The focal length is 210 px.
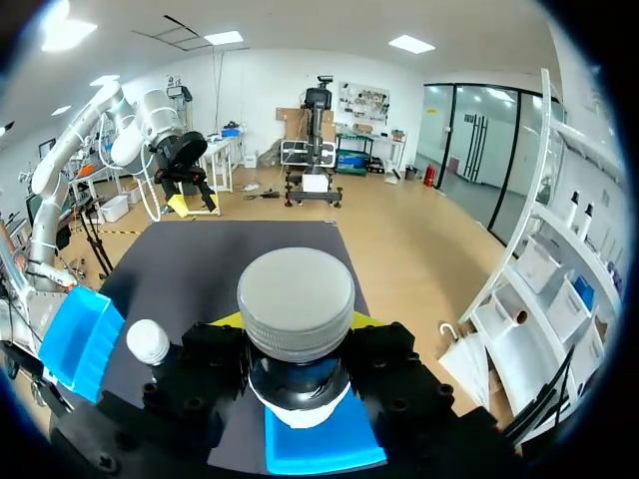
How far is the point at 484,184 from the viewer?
8.073 ft

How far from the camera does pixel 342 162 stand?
382.4cm

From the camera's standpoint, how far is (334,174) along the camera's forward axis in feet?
12.291

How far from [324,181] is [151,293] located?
7.554 ft

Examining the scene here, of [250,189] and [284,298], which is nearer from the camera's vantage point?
[284,298]

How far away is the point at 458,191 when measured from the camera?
10.152 feet

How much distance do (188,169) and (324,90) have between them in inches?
87.72

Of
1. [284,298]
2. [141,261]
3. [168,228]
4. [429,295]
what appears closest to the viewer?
[284,298]

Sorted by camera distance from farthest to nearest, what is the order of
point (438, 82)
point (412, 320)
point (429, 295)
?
1. point (438, 82)
2. point (429, 295)
3. point (412, 320)

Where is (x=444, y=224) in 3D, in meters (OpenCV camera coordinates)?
(1.863, -0.130, 2.444)

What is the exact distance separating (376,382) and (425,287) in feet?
5.846

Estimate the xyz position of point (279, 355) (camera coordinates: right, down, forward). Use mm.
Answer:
(-10, 45, 67)

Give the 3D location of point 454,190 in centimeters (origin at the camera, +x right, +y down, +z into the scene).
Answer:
(274.3, -81.4, 319.6)

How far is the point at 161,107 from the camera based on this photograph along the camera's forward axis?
13.15 inches

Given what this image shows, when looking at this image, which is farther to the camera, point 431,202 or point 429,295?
point 431,202

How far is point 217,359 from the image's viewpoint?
0.063 m

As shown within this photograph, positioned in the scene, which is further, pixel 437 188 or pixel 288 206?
pixel 437 188

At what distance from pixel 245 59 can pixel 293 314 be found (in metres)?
4.526

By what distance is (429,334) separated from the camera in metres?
1.132

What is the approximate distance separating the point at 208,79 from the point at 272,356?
464.7 cm

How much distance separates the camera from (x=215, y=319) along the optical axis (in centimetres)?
36.6

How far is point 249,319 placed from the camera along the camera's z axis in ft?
0.221

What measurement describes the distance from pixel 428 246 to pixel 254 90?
3903mm
